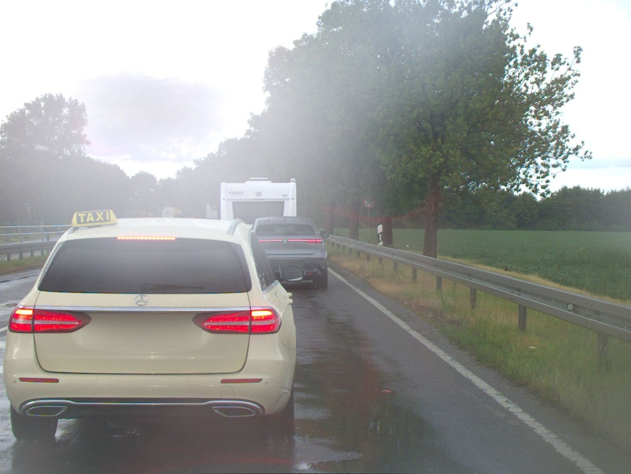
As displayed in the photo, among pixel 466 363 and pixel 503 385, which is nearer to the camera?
pixel 503 385

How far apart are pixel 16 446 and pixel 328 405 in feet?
6.23

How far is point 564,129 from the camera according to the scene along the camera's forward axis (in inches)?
1855

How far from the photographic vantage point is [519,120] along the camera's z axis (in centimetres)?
4746

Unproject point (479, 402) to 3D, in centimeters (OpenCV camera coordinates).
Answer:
(133, 133, 1098)

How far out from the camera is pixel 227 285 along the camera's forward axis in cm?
789

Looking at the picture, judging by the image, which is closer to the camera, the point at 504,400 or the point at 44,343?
the point at 44,343

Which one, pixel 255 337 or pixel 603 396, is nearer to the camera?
pixel 255 337

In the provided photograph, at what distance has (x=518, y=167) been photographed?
4665 cm

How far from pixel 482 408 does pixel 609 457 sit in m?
2.07

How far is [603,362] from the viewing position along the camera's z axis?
13.0 metres

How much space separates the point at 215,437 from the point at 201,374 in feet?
1.22

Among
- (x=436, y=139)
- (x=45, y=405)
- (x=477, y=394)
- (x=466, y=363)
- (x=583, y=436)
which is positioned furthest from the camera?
(x=436, y=139)

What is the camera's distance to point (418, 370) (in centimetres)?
1346

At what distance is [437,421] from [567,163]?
39617 millimetres

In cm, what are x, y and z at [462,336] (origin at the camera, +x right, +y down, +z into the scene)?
(179, 120, 1649)

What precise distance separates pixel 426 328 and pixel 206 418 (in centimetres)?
1087

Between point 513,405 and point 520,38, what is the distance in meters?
39.3

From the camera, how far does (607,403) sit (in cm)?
1041

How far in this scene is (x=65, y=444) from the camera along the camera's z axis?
7.76m

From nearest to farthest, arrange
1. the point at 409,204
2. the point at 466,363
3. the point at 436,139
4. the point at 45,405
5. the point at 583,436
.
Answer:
the point at 45,405 < the point at 583,436 < the point at 466,363 < the point at 436,139 < the point at 409,204

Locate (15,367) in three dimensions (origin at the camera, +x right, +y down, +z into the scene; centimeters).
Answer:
(-174, 75, 780)

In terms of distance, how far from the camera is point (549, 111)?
50.4 metres
